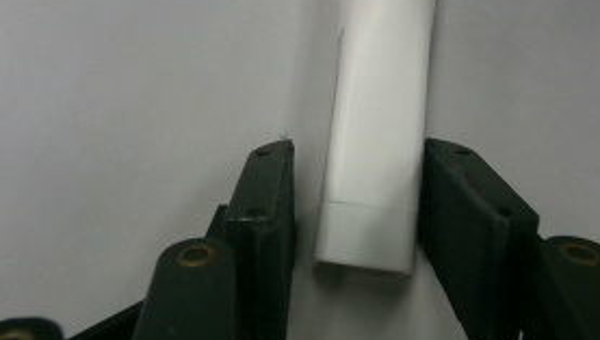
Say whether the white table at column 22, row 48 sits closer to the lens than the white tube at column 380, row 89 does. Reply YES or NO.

NO

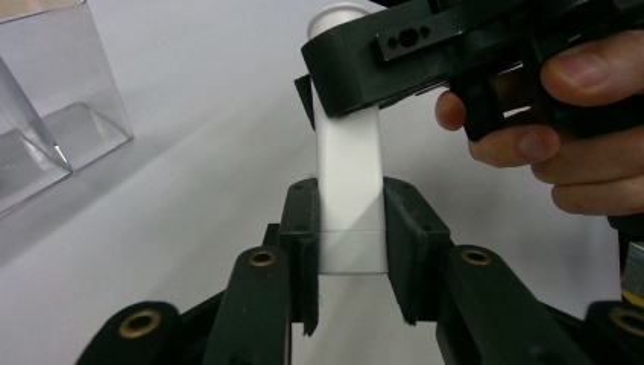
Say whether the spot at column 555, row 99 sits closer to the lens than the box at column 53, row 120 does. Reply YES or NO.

YES

